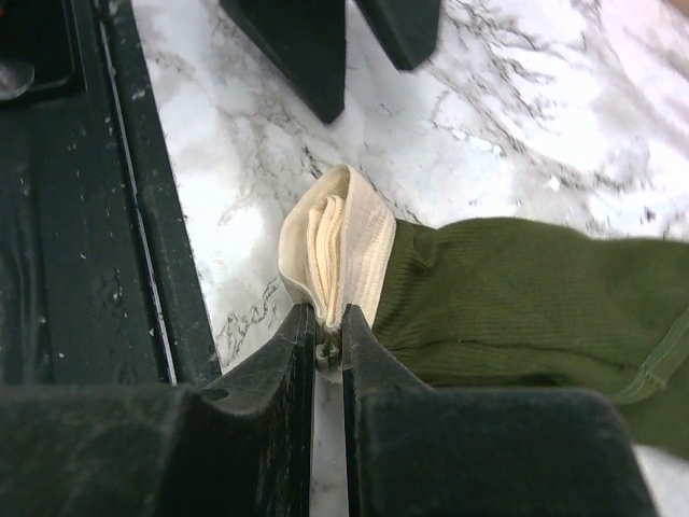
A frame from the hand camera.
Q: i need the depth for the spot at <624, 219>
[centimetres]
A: 20.1cm
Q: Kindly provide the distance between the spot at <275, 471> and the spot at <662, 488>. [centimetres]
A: 16.1cm
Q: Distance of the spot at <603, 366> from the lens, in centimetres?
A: 15.3cm
